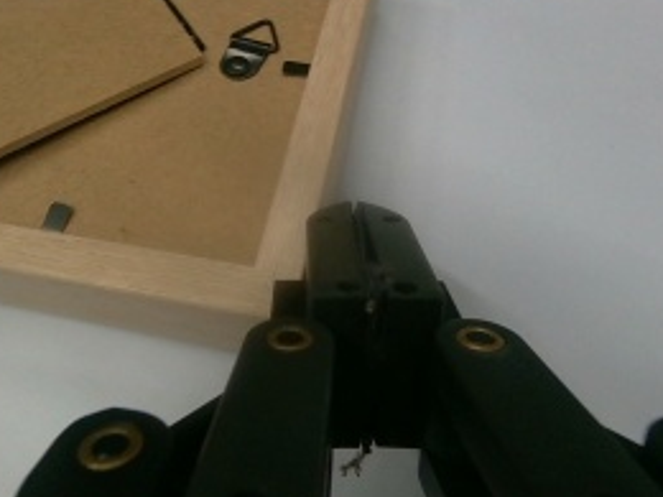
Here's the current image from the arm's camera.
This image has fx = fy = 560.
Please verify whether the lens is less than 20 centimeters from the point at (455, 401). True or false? True
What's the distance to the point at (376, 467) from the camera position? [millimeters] About 101 millimeters from the camera.
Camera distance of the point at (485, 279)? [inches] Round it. The camera is 5 inches from the point at (485, 279).
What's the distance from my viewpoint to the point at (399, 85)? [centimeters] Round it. 16 centimeters or so.
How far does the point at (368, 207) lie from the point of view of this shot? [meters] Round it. Roughly 0.10 meters from the viewpoint.
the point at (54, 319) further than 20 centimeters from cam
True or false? False
